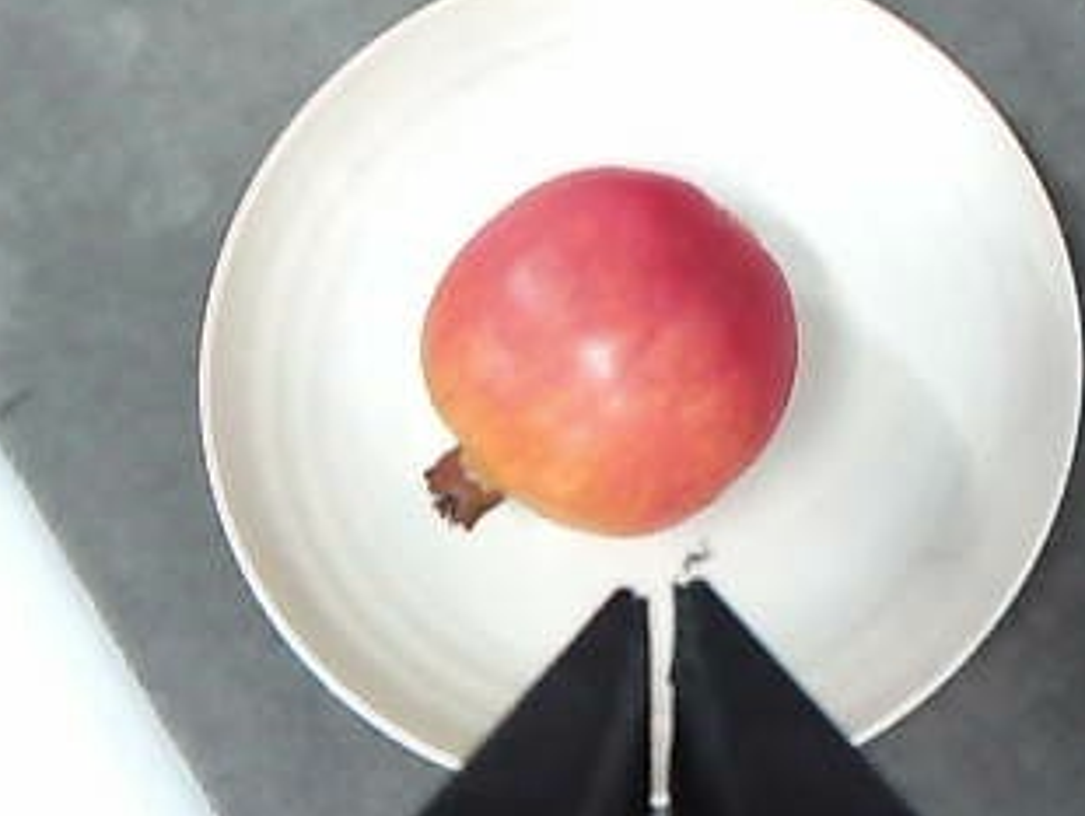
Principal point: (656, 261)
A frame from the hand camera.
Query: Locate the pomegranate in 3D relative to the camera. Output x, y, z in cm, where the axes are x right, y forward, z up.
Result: (-0.8, 31.2, -1.3)
